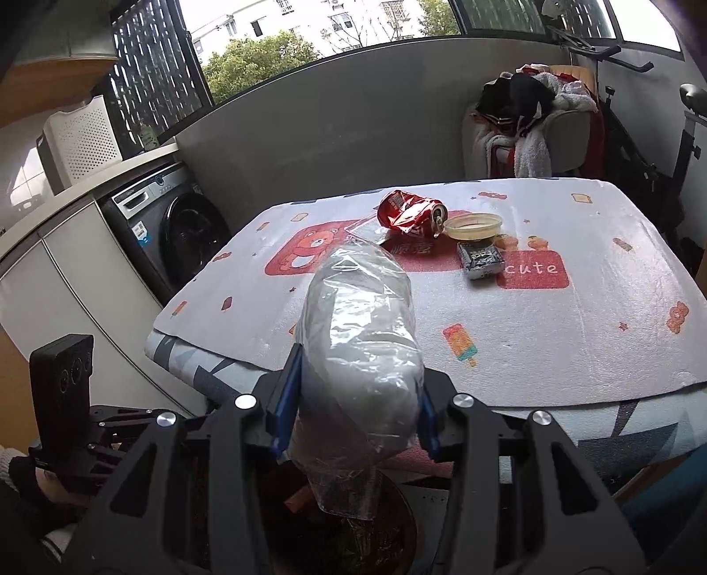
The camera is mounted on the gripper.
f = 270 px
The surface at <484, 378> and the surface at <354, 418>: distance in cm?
17.2

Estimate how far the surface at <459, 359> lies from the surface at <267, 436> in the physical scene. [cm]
20.5

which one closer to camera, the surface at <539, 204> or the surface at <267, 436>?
surface at <267, 436>

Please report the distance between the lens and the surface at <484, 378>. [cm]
20.4

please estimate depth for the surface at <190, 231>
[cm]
105.4

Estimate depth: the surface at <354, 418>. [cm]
7.9

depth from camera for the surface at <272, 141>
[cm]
111.7

